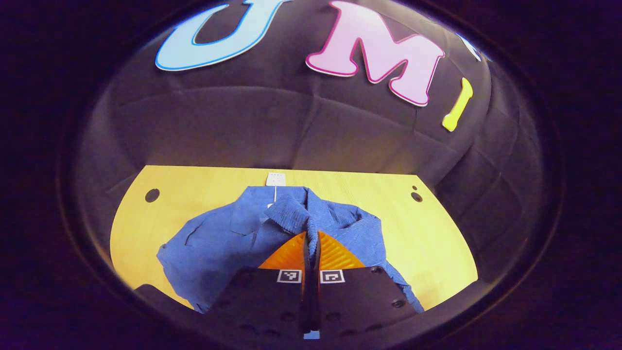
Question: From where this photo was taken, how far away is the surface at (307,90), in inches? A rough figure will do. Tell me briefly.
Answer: The surface at (307,90) has a depth from the camera of 11 inches.

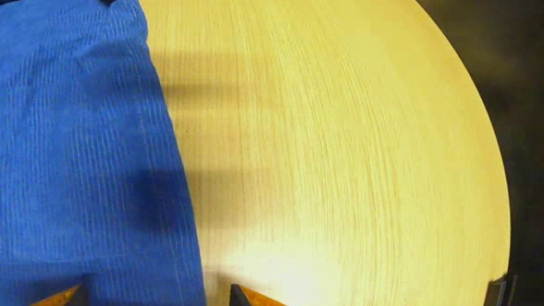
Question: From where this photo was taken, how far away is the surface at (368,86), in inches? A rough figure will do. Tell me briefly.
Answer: The surface at (368,86) has a depth from the camera of 10 inches.

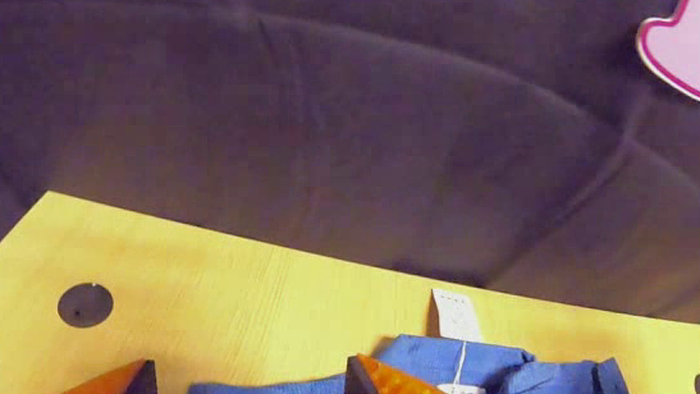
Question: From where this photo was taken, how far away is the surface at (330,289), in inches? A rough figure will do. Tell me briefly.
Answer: The surface at (330,289) has a depth from the camera of 17 inches.

